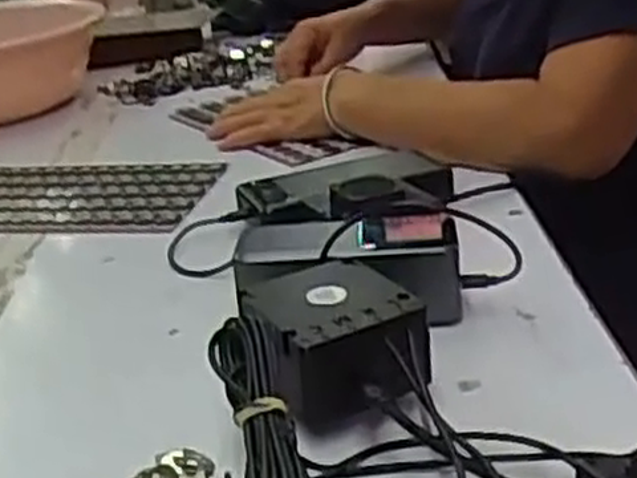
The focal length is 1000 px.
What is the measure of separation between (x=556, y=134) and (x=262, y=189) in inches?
8.86

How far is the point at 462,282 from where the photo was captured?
0.586 m

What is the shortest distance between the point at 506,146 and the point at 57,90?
0.605m

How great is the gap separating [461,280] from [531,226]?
15.0 cm

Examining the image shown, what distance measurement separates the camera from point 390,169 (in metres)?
0.793

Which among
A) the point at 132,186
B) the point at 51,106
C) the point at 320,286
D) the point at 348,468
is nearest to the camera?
the point at 348,468

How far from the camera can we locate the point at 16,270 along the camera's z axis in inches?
28.33

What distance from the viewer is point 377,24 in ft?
3.688

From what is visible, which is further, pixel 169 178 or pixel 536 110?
pixel 169 178

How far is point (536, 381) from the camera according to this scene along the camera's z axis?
0.761m

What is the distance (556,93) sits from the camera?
0.760 metres

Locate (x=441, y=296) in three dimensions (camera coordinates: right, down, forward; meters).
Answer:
(0.069, 0.033, 0.571)

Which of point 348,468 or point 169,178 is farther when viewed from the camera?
point 169,178

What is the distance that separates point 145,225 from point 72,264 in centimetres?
8.7

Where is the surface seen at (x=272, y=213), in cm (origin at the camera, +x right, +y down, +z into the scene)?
(-3.3, -1.9, 72.2)

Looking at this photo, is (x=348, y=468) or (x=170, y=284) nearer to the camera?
(x=348, y=468)

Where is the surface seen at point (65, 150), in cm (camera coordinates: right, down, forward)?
(-26.5, -9.3, 102.7)

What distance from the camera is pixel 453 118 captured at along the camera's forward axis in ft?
2.607

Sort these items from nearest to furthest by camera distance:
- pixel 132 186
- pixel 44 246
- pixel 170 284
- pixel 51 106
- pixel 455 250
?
pixel 455 250
pixel 170 284
pixel 44 246
pixel 132 186
pixel 51 106

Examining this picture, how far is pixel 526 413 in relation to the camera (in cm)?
77.2

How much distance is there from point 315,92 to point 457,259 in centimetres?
41.0

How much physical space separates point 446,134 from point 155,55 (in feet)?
2.210

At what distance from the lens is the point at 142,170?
91.3 cm
